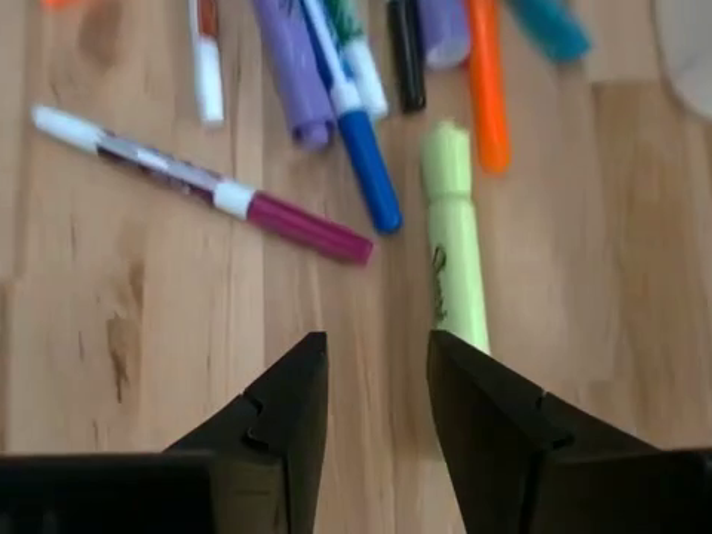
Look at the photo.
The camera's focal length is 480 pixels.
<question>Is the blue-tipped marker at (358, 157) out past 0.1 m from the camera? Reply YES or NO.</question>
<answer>YES</answer>
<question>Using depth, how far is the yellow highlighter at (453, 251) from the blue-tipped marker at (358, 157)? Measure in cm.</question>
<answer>4.9 cm</answer>
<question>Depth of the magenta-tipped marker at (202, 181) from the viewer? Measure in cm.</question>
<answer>17.2 cm</answer>
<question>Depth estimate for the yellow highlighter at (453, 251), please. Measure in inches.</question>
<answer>6.6 in</answer>
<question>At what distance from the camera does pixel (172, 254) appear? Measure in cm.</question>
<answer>17.6 cm</answer>
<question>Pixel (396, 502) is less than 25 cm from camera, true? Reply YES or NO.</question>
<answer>YES</answer>
